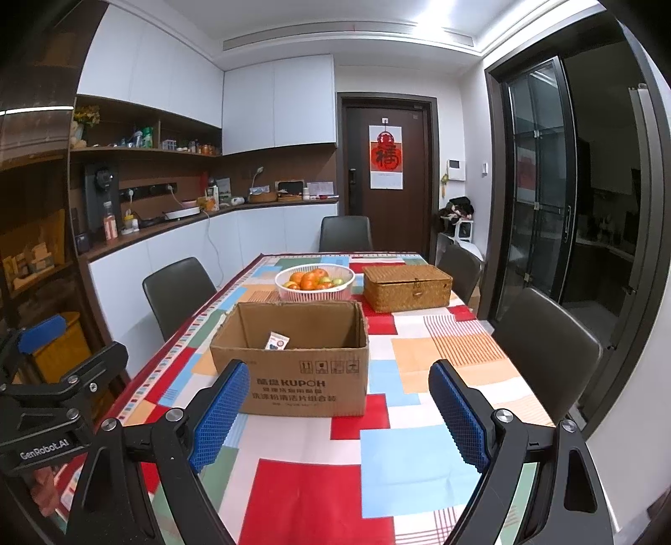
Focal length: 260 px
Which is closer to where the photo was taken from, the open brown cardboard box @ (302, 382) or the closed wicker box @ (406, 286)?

the open brown cardboard box

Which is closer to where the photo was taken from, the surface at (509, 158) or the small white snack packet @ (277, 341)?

the small white snack packet @ (277, 341)

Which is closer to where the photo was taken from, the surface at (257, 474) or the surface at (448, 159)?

the surface at (257, 474)

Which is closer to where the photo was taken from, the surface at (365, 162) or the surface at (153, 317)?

the surface at (153, 317)

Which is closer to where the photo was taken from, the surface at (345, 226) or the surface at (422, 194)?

the surface at (345, 226)

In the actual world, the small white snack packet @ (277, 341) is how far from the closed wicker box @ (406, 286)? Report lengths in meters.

approx. 0.41 m

